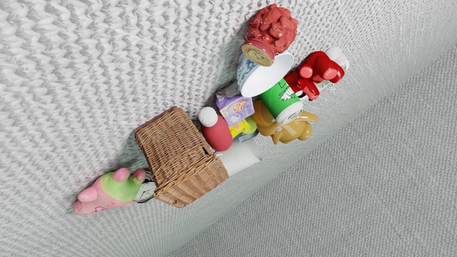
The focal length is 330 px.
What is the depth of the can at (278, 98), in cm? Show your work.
Edge pixels: (271, 87), (294, 119)
True span across the line of sight ≈ 11.1 cm
Span in pixels = √((294 - 271)² + (119 - 87)²) = 39 px
Distance from the camera = focal length × true span / span in pixels = 330 × 11.1 / 39 = 93.9 cm
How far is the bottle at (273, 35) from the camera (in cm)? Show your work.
Edge pixels: (288, 9), (250, 60)
True span across the line of sight ≈ 12.7 cm
Span in pixels = √((288 - 250)² + (60 - 9)²) = 64 px
Distance from the camera = focal length × true span / span in pixels = 330 × 12.7 / 64 = 65.5 cm
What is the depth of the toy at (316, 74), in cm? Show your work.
Edge pixels: (293, 90), (342, 53)
True span across the line of sight ≈ 19.1 cm
Span in pixels = √((342 - 293)² + (90 - 53)²) = 61 px
Distance from the camera = focal length × true span / span in pixels = 330 × 19.1 / 61 = 103.3 cm
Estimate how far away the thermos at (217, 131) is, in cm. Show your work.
Edge pixels: (204, 107), (225, 150)
True span across the line of sight ≈ 12.9 cm
Span in pixels = √((225 - 204)² + (150 - 107)²) = 48 px
Distance from the camera = focal length × true span / span in pixels = 330 × 12.9 / 48 = 88.7 cm
